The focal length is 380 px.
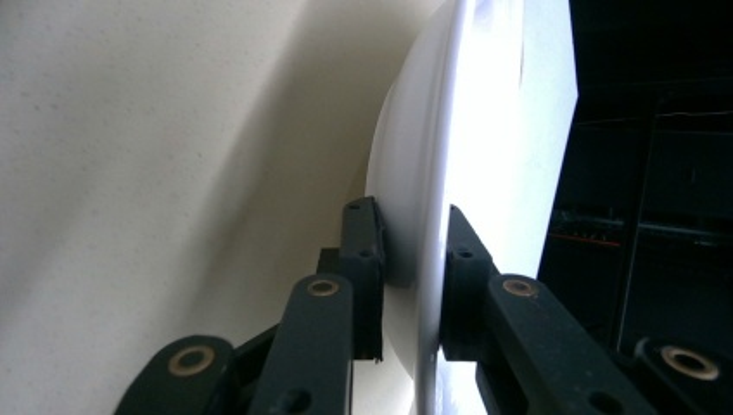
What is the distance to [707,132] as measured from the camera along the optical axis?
159.0 cm

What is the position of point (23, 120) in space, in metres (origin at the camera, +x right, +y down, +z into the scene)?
(-0.074, -0.019, 0.080)

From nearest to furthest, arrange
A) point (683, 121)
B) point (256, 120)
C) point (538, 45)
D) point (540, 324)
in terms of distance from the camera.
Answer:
1. point (540, 324)
2. point (256, 120)
3. point (538, 45)
4. point (683, 121)

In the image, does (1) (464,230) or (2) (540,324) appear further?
(1) (464,230)

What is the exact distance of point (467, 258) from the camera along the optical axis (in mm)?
75

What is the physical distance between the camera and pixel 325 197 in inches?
6.22

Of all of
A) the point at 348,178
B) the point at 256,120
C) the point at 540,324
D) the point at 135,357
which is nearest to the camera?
the point at 540,324

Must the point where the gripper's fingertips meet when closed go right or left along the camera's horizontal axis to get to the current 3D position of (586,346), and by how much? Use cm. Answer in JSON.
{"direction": "right", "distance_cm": 2.4}

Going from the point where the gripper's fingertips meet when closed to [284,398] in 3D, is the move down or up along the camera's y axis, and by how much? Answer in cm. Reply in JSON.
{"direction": "down", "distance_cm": 1.7}

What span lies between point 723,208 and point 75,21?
6.973 ft

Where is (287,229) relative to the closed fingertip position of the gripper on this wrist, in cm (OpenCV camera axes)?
(-3.8, 0.2, 3.0)

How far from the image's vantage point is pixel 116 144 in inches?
3.73

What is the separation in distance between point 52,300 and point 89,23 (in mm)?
65

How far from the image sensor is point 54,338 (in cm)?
8.9

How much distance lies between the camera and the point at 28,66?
80 mm

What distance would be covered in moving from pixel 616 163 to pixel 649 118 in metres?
0.35

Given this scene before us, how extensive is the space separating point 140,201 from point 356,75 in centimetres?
10.3

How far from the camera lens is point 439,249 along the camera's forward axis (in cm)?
7.7

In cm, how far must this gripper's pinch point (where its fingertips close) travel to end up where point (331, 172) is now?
5.6

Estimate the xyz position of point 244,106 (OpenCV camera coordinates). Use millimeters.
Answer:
(-40, -33, 123)

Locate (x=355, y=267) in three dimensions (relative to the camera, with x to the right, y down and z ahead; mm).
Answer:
(-2, 12, 76)

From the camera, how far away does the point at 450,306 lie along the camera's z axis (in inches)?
3.03

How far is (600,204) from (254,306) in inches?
72.77

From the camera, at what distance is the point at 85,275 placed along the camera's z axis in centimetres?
9.2

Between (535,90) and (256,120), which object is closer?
(256,120)

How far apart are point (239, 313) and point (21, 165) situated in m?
0.07

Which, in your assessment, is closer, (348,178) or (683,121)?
(348,178)
